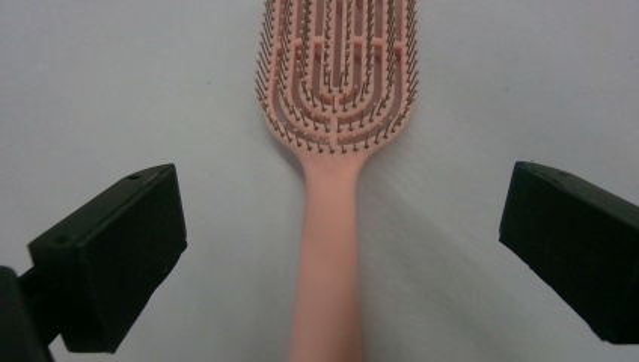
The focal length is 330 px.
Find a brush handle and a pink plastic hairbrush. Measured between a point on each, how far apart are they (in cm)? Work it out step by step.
Brush handle: pixel (327, 325), depth ≈ 12.0 cm
Pink plastic hairbrush: pixel (338, 59), depth ≈ 15.4 cm
Offset across the image ≈ 11.0 cm
Depth offset = 15.4 − 12.0 = 3.4 cm
Distance = √(offset across the image² + depth offset²) = √(11.0² + 3.4²) = 11.5 cm
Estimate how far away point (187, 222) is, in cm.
15.7
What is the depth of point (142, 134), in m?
0.167
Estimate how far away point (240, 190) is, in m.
0.157
